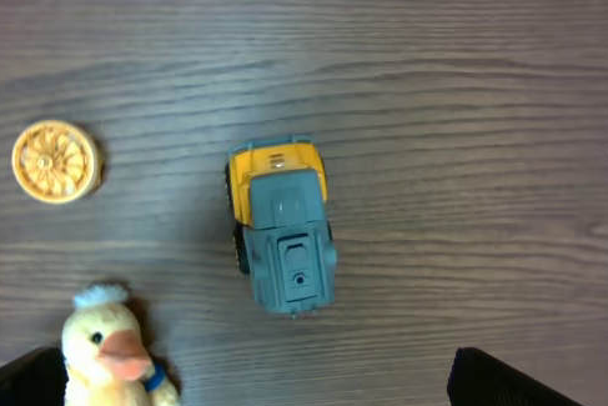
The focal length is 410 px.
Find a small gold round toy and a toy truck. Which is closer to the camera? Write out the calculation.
Small gold round toy: at (56, 154), depth ≈ 25.1 cm
Toy truck: at (275, 175), depth ≈ 22.0 cm
Compare the depths: 22.0 < 25.1
Closer: toy truck
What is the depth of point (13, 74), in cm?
26.2
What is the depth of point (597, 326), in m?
0.320
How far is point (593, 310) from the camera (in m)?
0.317
